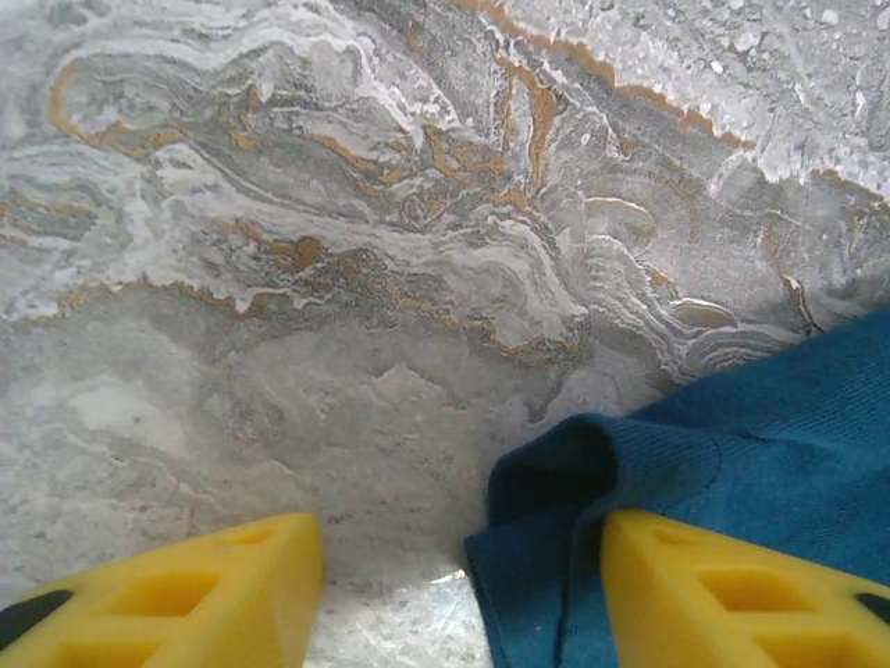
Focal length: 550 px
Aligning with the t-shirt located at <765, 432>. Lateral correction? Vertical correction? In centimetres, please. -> Right: 5.7 cm, up: 1.2 cm.
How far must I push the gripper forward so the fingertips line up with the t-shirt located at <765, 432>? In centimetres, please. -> 1.5 cm.
